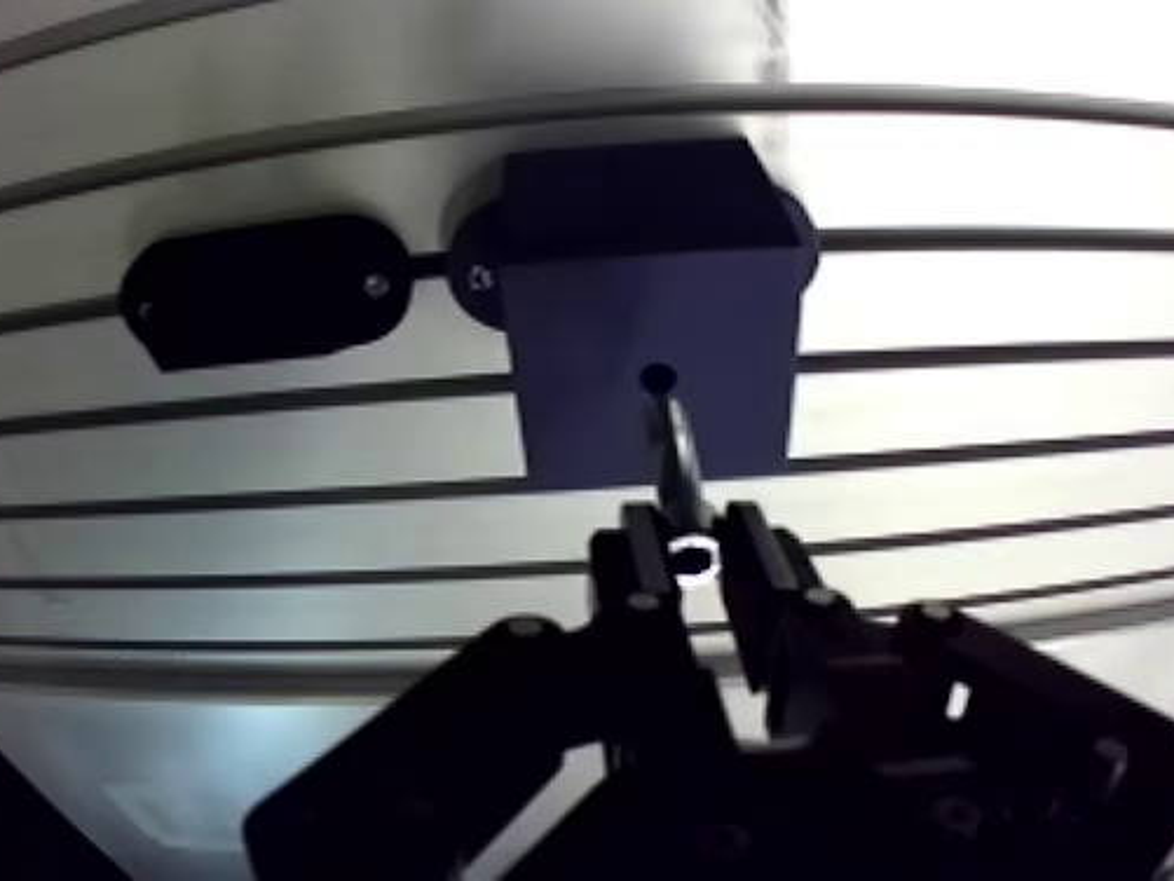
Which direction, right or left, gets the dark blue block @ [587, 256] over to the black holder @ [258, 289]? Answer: left
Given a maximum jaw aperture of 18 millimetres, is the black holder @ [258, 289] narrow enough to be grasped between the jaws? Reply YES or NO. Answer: NO
